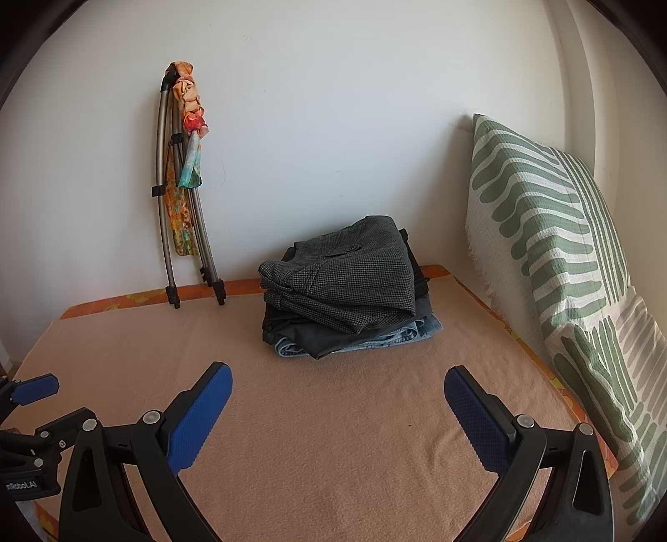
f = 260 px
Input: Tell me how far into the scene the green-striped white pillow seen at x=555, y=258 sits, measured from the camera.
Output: 33.2 cm.
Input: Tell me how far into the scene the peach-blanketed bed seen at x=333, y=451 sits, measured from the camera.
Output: 23.1 cm.
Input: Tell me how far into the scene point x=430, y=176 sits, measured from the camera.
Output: 53.5 cm.
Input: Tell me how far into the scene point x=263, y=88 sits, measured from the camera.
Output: 38.4 cm.
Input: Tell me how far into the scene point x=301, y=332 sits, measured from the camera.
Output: 33.5 cm.
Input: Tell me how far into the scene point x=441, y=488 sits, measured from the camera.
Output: 18.2 cm.
